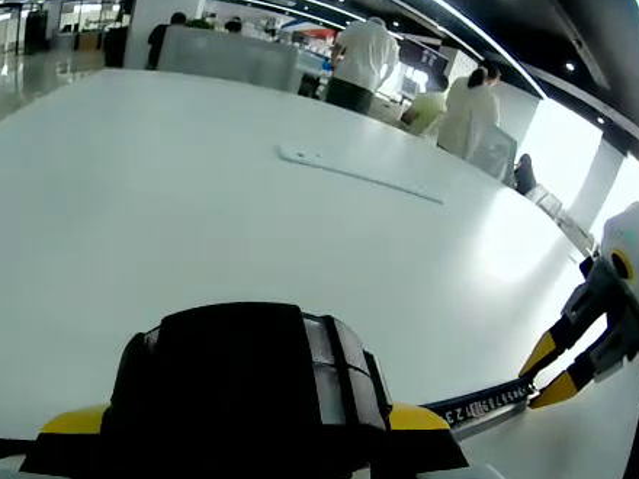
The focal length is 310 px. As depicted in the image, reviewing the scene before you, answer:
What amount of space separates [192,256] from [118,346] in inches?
3.17

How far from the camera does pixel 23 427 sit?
0.068 meters

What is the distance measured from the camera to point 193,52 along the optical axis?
0.842m

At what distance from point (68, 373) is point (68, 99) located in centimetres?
50.2

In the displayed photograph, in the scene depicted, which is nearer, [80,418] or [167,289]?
[80,418]

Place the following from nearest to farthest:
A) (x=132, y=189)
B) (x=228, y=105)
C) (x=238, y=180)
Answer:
(x=132, y=189)
(x=238, y=180)
(x=228, y=105)

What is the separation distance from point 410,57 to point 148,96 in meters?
5.103

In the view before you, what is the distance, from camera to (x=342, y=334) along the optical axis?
0.274 feet

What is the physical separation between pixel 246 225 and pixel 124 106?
333 millimetres

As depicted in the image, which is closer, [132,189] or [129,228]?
[129,228]

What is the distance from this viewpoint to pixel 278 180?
307 mm

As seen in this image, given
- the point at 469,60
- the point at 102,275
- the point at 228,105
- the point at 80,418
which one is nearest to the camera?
the point at 80,418

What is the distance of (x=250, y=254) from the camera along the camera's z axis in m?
0.209

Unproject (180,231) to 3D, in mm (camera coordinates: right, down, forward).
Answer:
(-98, -6, 203)

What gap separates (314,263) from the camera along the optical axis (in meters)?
0.224

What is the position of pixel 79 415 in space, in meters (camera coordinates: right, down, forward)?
(-0.070, 0.054, 0.060)

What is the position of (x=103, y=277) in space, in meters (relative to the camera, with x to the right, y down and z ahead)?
(-0.127, 0.022, 0.149)

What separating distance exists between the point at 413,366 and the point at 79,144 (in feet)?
1.253

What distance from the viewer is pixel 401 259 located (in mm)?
271

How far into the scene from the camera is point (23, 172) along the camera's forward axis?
0.189 metres

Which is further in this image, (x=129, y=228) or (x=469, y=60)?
(x=469, y=60)

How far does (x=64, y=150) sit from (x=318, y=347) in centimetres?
33.8

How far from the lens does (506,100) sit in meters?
4.389
